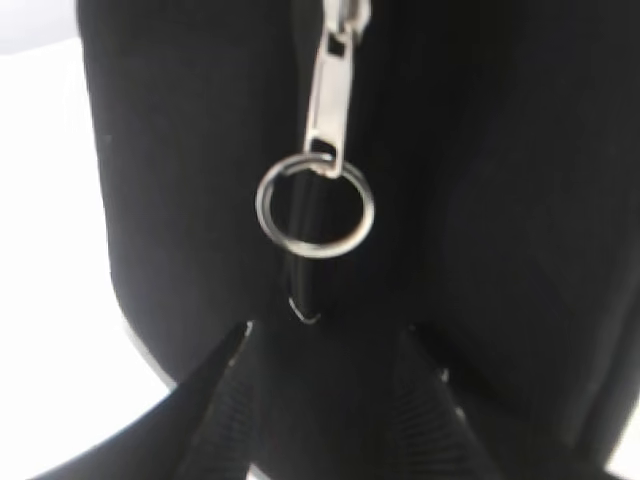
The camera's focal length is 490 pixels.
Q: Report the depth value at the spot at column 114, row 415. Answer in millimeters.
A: The spot at column 114, row 415 sits about 170 millimetres away.
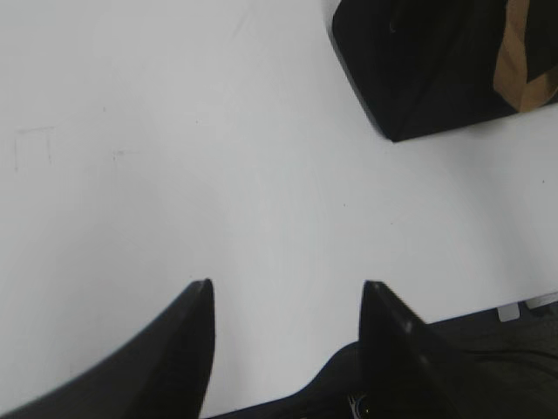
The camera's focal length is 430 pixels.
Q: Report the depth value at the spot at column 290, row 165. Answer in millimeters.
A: The spot at column 290, row 165 sits about 386 millimetres away.
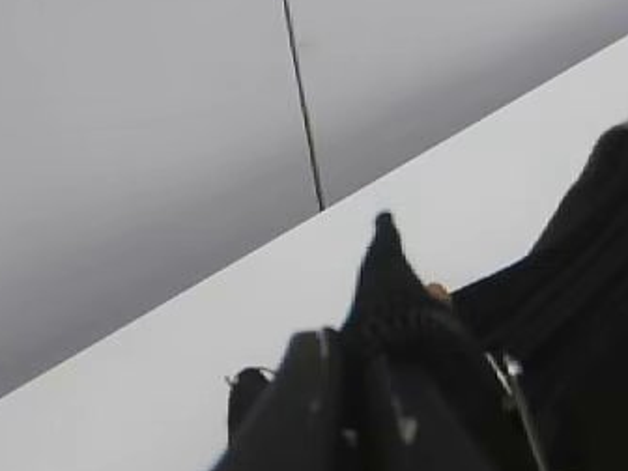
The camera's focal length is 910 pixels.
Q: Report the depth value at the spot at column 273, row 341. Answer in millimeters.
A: The spot at column 273, row 341 sits about 531 millimetres away.
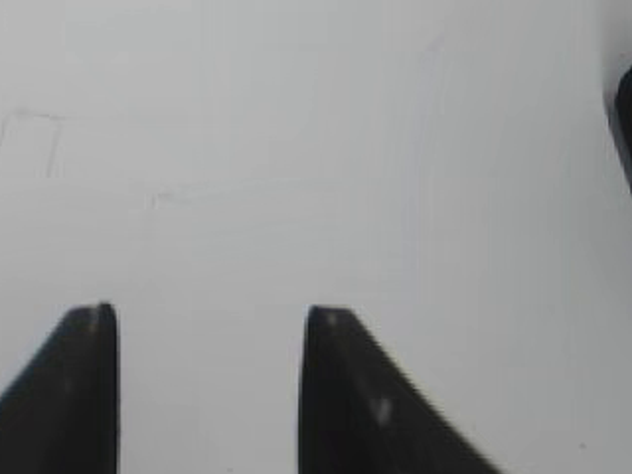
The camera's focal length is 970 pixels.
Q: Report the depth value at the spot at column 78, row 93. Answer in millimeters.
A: The spot at column 78, row 93 sits about 466 millimetres away.
